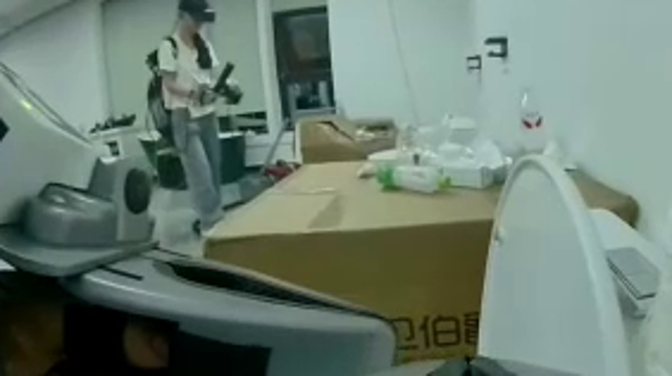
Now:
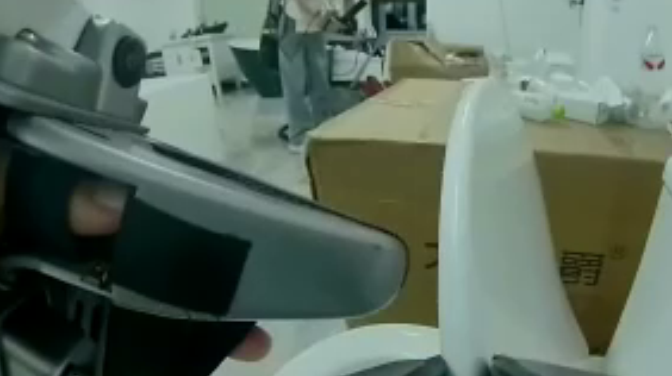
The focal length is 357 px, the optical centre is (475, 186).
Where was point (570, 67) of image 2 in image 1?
[470, 132]
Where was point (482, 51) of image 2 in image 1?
[392, 123]
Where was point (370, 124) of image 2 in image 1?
[263, 218]
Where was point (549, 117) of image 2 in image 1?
[437, 188]
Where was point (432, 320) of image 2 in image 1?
out of view
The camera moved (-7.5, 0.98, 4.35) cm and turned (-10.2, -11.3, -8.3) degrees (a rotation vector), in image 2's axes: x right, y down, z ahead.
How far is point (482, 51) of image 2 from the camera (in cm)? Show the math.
Match in image 1: (392, 123)
Lens distortion: small
Corrected for the turn = (392, 123) rotated by (10.2, 11.3, 8.3) degrees = (476, 50)
Parallax in x = 476 - 482 = -6 px, too small to triangulate
Estimated depth ≈ 353.1 cm
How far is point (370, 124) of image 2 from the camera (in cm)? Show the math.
Match in image 1: (263, 218)
Lens distortion: too large to triangulate
Estimated depth ≈ 66.1 cm
